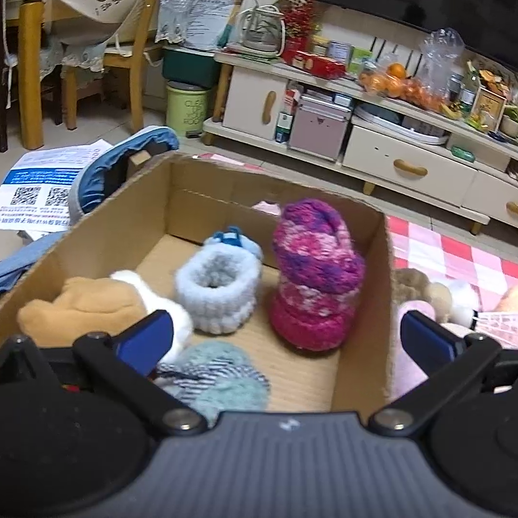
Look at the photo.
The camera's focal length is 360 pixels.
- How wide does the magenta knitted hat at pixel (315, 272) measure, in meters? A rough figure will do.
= 0.06
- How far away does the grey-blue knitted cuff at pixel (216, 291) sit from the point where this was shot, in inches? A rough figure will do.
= 10
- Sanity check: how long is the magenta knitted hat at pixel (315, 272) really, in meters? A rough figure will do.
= 0.12
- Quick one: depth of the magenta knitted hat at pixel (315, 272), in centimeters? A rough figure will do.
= 25
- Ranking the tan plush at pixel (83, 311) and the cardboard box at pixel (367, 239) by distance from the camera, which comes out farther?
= cardboard box
